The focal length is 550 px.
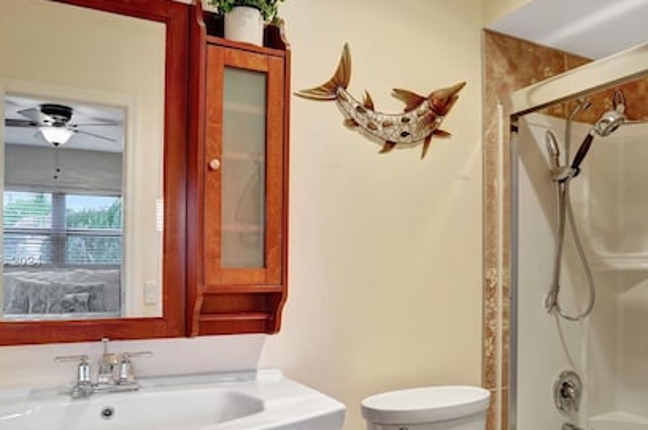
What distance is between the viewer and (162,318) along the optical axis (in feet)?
5.01

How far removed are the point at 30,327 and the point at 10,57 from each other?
0.67 meters

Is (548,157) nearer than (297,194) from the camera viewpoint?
No

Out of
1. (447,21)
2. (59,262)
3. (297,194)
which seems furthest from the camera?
(447,21)

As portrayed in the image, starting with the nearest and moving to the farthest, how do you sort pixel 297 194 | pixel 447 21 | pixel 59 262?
pixel 59 262, pixel 297 194, pixel 447 21

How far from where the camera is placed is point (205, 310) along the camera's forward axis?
62.2 inches

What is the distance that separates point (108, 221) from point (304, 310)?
0.63 metres

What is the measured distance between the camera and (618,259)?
7.36 feet

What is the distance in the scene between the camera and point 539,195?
217cm

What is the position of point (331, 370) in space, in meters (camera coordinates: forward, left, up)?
(1.77, -0.02, -0.51)

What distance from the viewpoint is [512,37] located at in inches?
87.6

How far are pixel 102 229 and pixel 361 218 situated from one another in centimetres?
80

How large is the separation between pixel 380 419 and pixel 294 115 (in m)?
0.97

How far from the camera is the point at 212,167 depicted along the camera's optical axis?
1.50 metres

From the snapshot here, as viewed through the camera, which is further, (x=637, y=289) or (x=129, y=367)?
(x=637, y=289)

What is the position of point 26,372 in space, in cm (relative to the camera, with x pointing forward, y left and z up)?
(139, 75, -40)

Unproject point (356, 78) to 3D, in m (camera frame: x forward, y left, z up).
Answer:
(1.89, -0.11, 0.45)

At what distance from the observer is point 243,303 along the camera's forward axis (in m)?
1.63

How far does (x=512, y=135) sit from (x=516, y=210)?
29 centimetres

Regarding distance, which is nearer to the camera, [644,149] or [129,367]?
[129,367]

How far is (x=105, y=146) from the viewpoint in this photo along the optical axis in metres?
1.51

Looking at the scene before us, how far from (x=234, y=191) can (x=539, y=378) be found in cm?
142

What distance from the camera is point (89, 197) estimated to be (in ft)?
4.87
